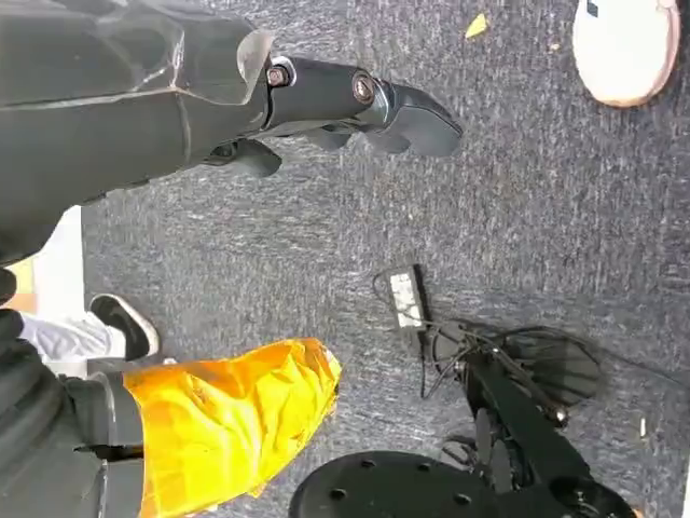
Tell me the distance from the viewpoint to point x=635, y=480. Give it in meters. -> Point x=635, y=480 sits about 0.632 m away.
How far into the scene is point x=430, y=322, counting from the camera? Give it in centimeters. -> It's roughly 75.5 cm from the lens.
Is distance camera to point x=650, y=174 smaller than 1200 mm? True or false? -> true
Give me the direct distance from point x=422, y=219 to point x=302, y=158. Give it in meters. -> Somewhere around 0.266 m.
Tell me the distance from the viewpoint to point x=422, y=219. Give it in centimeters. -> 75.8 cm.
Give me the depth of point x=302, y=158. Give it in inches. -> Looks like 34.3 in.
